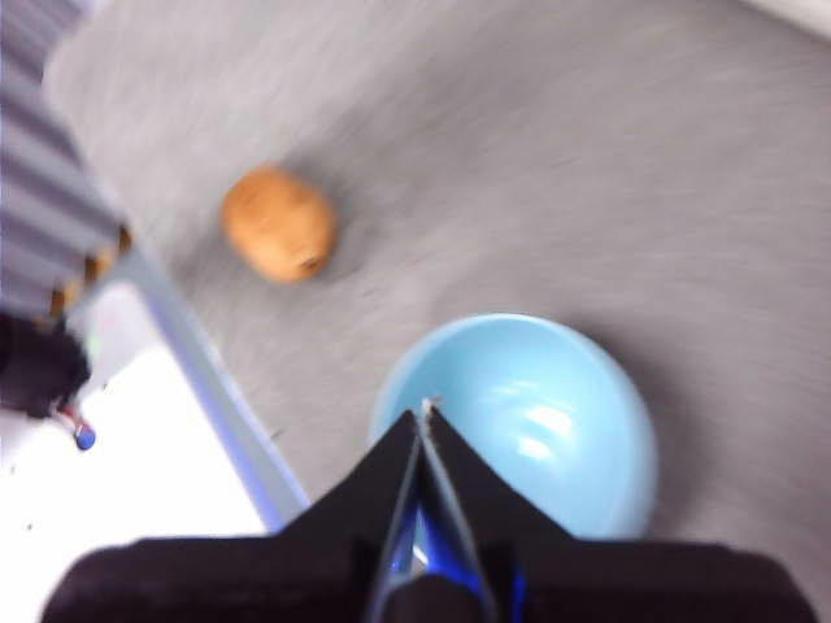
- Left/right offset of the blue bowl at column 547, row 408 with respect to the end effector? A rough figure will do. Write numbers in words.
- right sixty-five millimetres
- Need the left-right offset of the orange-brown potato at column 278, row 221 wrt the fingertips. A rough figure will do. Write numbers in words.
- left ninety-two millimetres
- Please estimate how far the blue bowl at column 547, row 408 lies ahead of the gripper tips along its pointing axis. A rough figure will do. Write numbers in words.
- one hundred fifty-seven millimetres
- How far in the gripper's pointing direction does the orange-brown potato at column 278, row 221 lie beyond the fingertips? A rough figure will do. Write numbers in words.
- two hundred forty-seven millimetres
